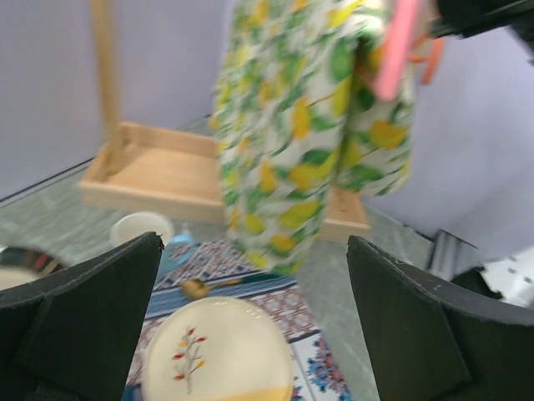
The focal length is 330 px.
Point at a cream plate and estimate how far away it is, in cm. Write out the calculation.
Position in the image: (219, 350)
Edges: (147, 349), (289, 349)
Span in pixels = 289 − 147 = 142 px
True span ≈ 20.5 cm
Distance = focal length × true span ÷ span in pixels = 330 × 20.5 ÷ 142 = 47.6 cm
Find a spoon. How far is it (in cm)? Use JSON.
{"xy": [193, 288], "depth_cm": 52.1}
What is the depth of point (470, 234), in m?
0.778
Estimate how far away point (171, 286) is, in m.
0.537
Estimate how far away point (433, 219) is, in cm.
80.6
